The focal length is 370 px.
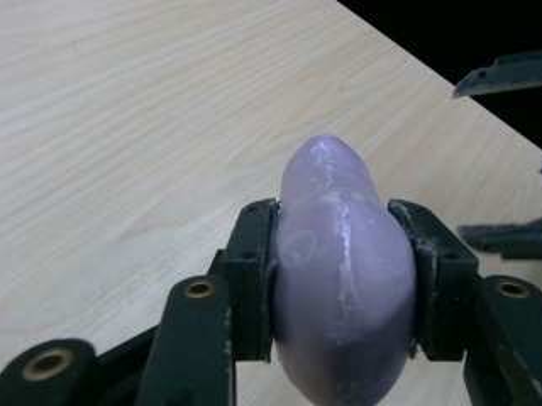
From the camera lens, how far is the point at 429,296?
0.073m

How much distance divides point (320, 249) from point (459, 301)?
0.099ft

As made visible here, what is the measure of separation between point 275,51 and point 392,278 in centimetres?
33.1

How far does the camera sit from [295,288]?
74 mm

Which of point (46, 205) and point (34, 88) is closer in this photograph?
point (46, 205)

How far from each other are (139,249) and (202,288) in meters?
0.165

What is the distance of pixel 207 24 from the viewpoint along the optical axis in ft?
1.171

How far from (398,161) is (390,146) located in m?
0.017

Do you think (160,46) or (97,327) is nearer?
(97,327)

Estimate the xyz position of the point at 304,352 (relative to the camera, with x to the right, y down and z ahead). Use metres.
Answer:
(0.007, 0.030, 0.072)

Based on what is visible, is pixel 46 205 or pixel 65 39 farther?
pixel 65 39

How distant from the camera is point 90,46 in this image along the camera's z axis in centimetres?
30.6

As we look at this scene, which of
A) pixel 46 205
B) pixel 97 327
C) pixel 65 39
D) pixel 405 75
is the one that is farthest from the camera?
pixel 405 75

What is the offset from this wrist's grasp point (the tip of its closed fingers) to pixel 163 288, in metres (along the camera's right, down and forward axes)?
(-0.080, 0.041, 0.104)

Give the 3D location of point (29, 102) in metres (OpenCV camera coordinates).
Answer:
(-0.164, -0.069, 0.265)

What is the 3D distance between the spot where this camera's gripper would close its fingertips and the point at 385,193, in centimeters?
19.5

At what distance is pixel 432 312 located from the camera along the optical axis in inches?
2.84

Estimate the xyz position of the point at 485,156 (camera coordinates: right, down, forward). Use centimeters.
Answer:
(21.4, -4.7, 34.8)

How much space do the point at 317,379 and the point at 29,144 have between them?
0.821 feet

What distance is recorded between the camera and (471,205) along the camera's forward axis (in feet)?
1.008

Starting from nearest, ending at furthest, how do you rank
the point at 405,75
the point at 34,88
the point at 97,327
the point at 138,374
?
the point at 138,374
the point at 97,327
the point at 34,88
the point at 405,75

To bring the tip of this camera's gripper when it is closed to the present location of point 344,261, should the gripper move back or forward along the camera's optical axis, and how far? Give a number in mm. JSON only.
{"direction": "back", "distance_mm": 43}

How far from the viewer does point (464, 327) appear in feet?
0.236

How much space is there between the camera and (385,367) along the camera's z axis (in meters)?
0.071

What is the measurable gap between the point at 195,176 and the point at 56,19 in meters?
0.188

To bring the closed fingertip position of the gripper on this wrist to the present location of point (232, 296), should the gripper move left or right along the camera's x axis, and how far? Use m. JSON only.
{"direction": "left", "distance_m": 0.027}

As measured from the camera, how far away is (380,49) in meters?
0.405
